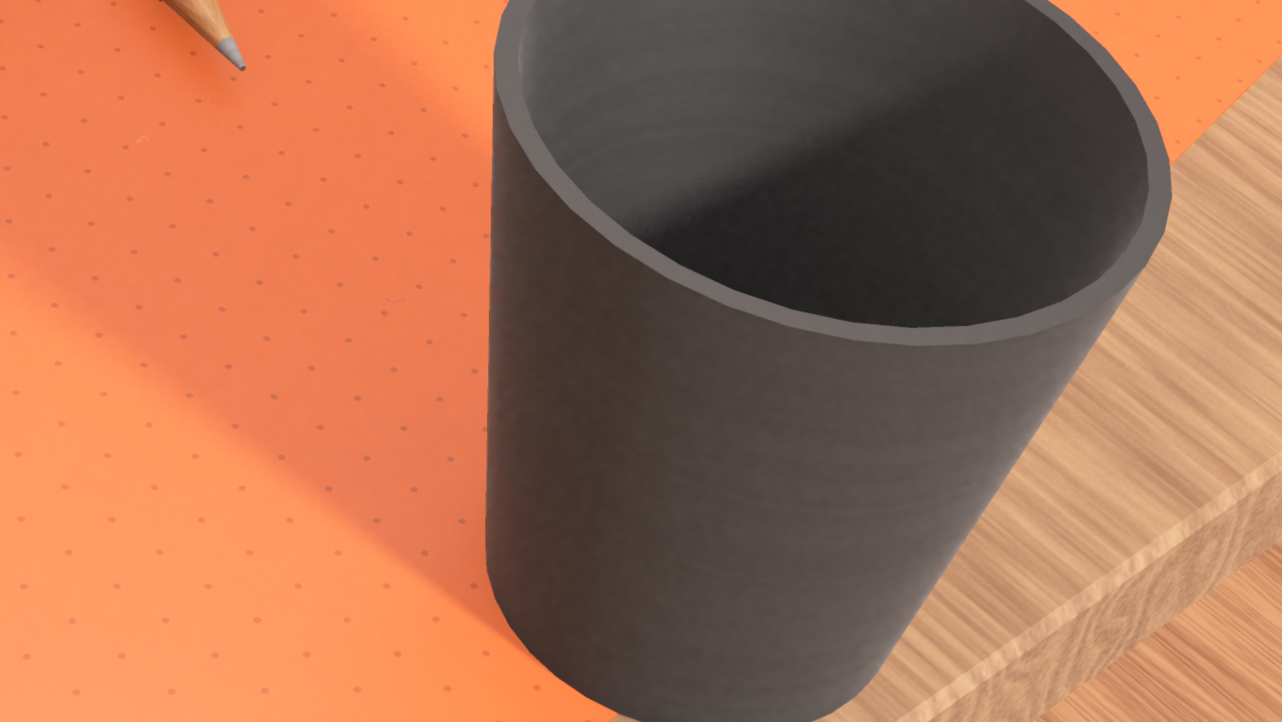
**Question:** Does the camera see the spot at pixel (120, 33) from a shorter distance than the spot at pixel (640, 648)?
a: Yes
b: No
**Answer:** b

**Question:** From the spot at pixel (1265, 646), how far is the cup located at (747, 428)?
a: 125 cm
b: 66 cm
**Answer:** a

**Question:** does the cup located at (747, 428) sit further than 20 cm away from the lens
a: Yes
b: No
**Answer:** a

